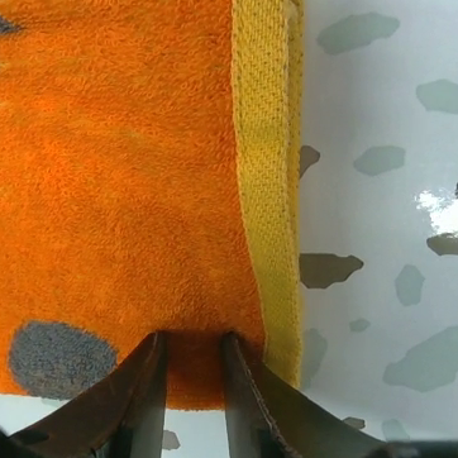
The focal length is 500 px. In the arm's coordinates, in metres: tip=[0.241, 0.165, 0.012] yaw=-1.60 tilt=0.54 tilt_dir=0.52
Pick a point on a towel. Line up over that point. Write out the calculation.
Towel: at (41, 167)
Spot straight below the gripper: (193, 345)
Gap right in the image ≈ -0.040 m
Gap up in the image ≈ 0.053 m
Image right, in the arm's axes = (cos(yaw), sin(yaw)) = (cos(-1.60), sin(-1.60)) = (-0.029, -1.000)
Image up, in the arm's axes = (-sin(yaw), cos(yaw)) = (1.000, -0.029)
Move = gap right · image right + gap up · image up = -0.040 · (-0.029, -1.000) + 0.053 · (1.000, -0.029) = (0.054, 0.038) m
Goal = tip + move = (0.241, 0.165) + (0.054, 0.038) = (0.295, 0.203) m
Length of the move = √(0.054² + 0.038²) = 0.066 m
Lined up before moving (within 0.02 m)? 0.066 ≥ 0.02, so no
